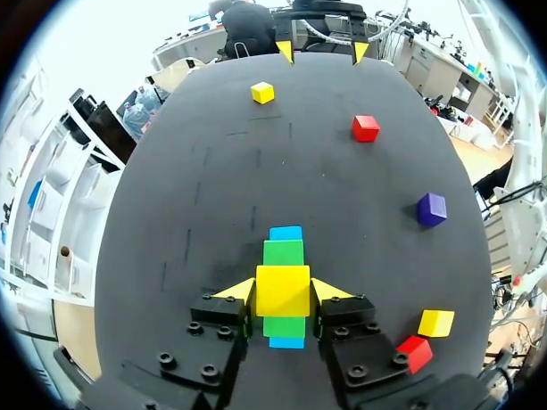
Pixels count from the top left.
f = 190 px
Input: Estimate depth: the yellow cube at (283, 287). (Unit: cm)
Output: Maybe 9.7 centimeters.
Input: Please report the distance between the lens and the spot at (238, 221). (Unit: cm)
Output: 22.0 centimeters from the camera.
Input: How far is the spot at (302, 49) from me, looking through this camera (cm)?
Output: Somewhere near 136.5 centimeters.
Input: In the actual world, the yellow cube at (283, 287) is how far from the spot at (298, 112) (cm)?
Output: I'd say 28.9 centimeters.
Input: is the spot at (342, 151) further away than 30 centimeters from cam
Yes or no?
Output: No.
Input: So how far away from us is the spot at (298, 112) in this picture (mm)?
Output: 296 millimeters, roughly.
